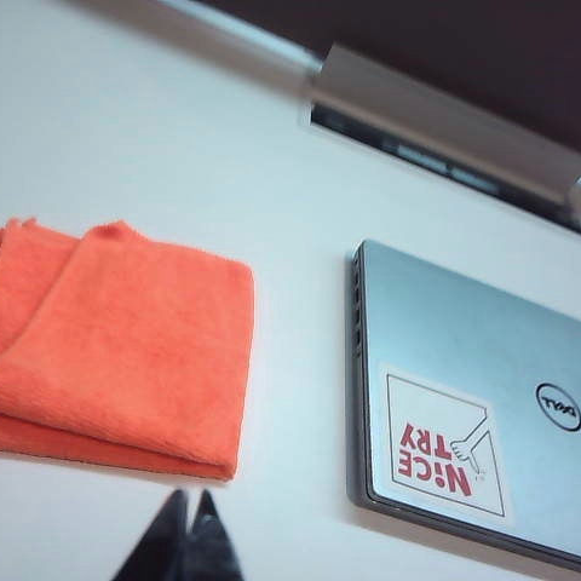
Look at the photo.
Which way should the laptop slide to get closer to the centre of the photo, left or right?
left

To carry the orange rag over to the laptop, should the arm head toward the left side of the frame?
no

